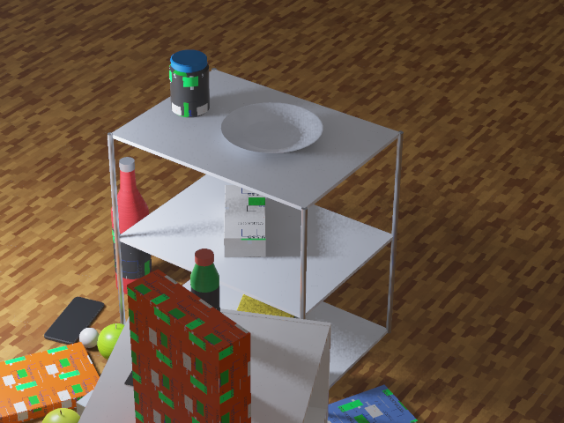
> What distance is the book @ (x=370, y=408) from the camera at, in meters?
2.7
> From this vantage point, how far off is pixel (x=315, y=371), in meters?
2.2
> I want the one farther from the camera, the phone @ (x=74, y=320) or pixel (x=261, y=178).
phone @ (x=74, y=320)
